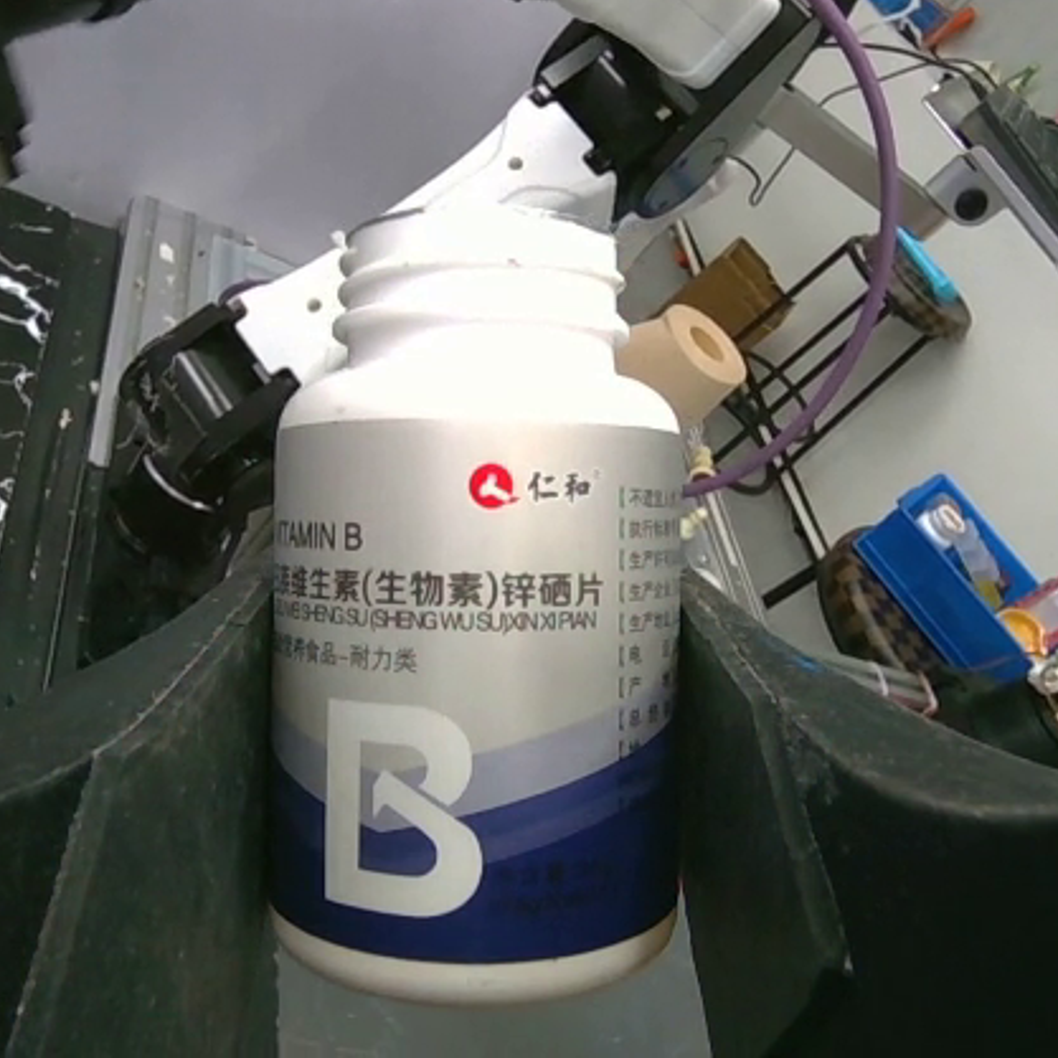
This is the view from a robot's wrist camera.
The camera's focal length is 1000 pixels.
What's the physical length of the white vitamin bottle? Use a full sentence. Measured along its longest side, the white vitamin bottle is about 8.4 cm.
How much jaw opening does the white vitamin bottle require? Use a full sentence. The span of the white vitamin bottle from edge to edge is 4.6 cm.
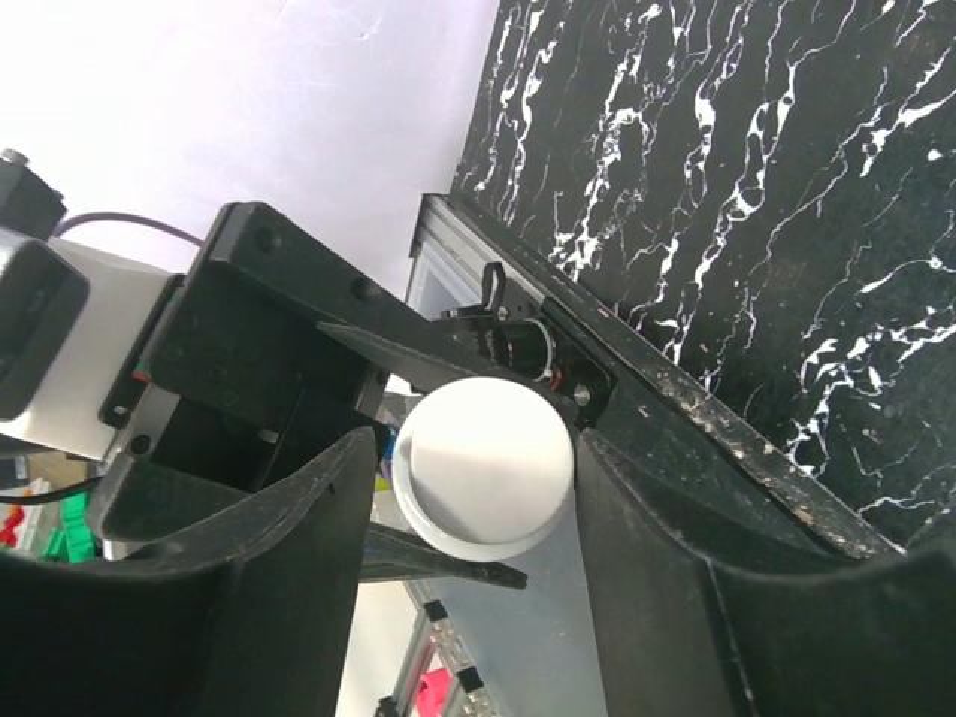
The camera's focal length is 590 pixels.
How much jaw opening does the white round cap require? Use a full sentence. The span of the white round cap from edge to edge is 4.7 cm.
